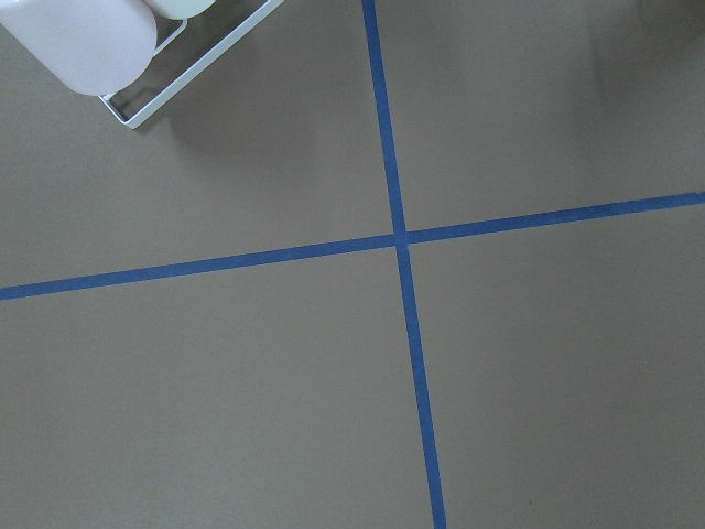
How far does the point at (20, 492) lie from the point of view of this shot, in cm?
42.2 centimeters
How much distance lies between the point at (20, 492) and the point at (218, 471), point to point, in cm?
16.9 centimeters
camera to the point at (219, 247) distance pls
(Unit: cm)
41.5 centimeters
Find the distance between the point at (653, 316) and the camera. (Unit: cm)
39.9 centimeters
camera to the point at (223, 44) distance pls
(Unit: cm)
40.3 centimeters
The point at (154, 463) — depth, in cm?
41.7 centimeters
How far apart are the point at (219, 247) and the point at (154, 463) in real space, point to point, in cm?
18.4 centimeters
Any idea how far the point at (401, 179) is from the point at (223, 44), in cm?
17.6 centimeters
